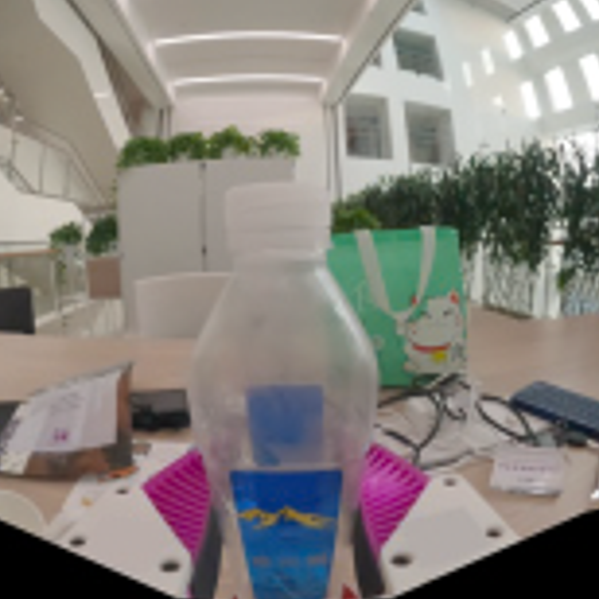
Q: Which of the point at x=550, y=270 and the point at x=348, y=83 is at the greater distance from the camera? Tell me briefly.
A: The point at x=348, y=83, it's more distant.
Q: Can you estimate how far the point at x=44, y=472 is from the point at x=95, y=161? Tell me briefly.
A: Around 674 cm.
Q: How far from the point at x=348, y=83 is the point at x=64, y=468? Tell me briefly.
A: Looks like 789 cm.
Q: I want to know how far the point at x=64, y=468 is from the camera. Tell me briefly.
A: Around 27 cm.
